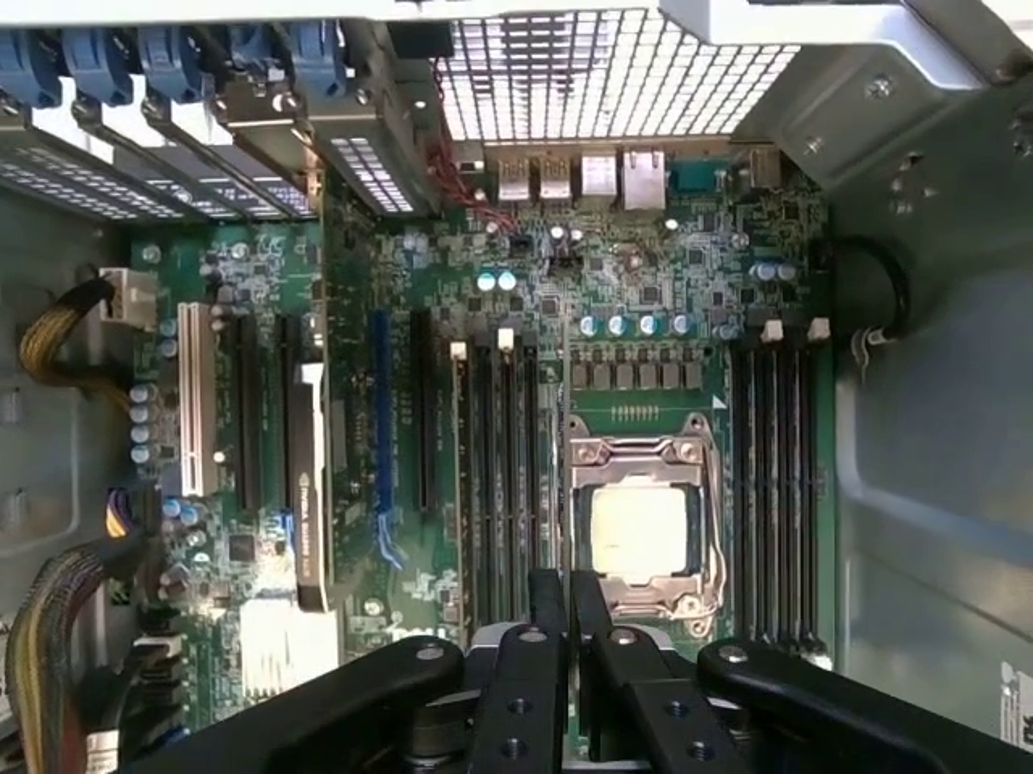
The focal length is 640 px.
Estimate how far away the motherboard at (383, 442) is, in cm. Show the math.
True size ~ 32.1 cm
Edge pixels: (137, 467), (832, 397)
Size in the image = sqrt((832 - 137)**2 + (467 - 397)**2) = 699 px
Depth = focal length * true size / size in the image = 640 * 32.1 / 699 = 29.4 cm
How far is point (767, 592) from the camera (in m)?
0.287
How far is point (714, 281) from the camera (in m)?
0.288
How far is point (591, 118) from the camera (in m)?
0.232
